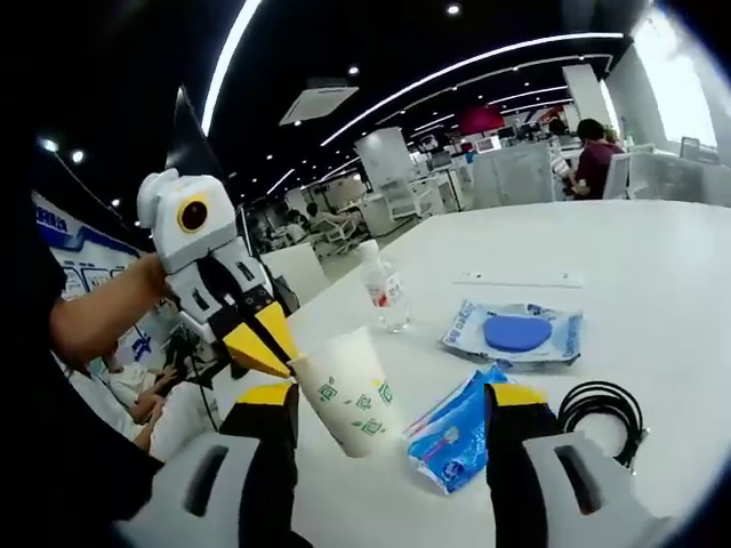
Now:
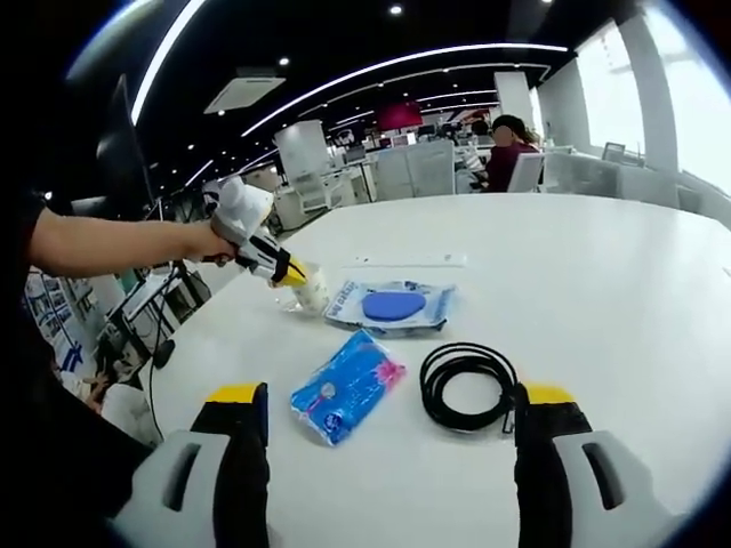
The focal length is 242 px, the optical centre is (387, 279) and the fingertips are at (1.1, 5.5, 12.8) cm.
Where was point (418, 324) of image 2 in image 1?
[550, 358]
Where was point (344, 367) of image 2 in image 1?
[472, 408]
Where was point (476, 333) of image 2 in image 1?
[605, 369]
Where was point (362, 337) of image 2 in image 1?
[497, 374]
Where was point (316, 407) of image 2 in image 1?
[436, 453]
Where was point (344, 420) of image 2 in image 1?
[466, 469]
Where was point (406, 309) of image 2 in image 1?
[532, 339]
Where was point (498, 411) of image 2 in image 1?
[623, 459]
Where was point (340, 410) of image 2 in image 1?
[463, 457]
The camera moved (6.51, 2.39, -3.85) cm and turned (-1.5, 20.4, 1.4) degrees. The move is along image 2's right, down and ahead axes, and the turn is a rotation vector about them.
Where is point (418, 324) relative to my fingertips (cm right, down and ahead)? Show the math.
Match in image 1: (550, 358)
Lens distortion: too large to triangulate
Estimated depth ≈ 34.4 cm
Right of the camera ≈ 4.6 cm
Down from the camera ≈ 6.5 cm
From the fingertips = (right, down, depth) − fingertips = (4.6, 6.5, 34.4) − (1.1, 5.5, 12.8) = (3.5, 1.0, 21.6) cm
Between the fingers? no
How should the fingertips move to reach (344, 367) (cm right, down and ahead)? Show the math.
Match in image 1: (472, 408)
Lens distortion: too large to triangulate
Estimated depth ≈ 27.5 cm
Right of the camera ≈ -5.1 cm
Down from the camera ≈ 10.5 cm
From the fingertips = (right, down, depth) − fingertips = (-5.1, 10.5, 27.5) − (1.1, 5.5, 12.8) = (-6.2, 5.0, 14.7) cm
Between the fingers? no
